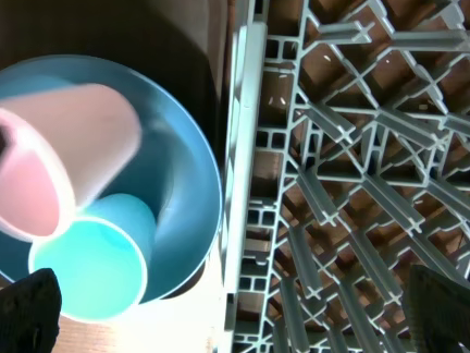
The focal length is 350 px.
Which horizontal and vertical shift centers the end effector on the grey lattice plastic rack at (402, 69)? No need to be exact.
Right: 13 centimetres, then up: 3 centimetres
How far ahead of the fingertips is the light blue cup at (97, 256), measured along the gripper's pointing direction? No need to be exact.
Roughly 14 centimetres
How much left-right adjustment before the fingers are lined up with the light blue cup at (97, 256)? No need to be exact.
Left: 10 centimetres
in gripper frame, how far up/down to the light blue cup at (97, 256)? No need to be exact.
Down: 10 centimetres
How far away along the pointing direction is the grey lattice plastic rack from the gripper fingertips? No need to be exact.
Roughly 20 centimetres
